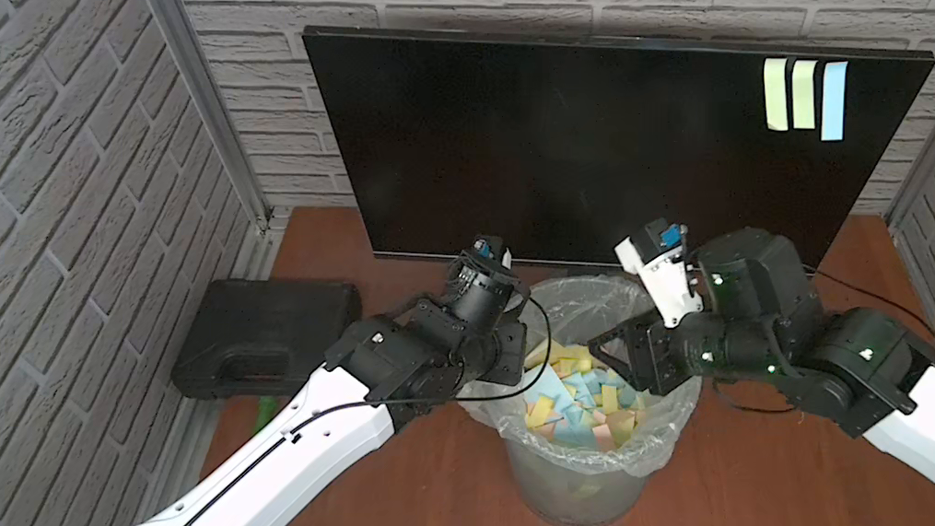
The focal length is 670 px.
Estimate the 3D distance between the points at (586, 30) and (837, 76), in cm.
43.7
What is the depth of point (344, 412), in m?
0.476
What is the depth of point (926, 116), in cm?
109.8
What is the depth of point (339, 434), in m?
0.468
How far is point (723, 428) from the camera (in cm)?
96.3
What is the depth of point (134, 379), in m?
0.894
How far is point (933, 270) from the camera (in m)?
1.158
